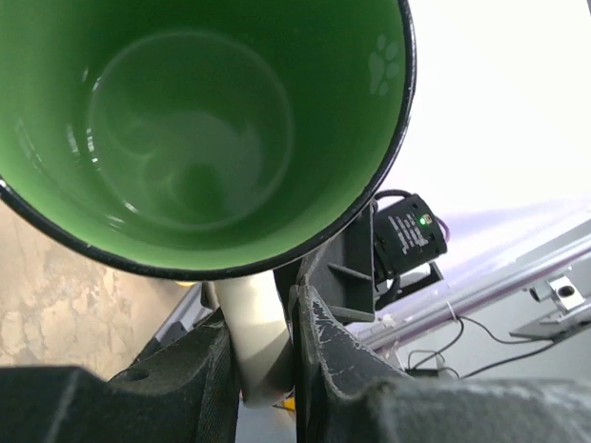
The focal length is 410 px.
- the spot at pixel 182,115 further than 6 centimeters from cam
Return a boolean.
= true
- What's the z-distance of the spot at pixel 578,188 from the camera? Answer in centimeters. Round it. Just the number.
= 88
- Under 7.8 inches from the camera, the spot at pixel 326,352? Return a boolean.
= true
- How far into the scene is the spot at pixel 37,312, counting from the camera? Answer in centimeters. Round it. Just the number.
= 42
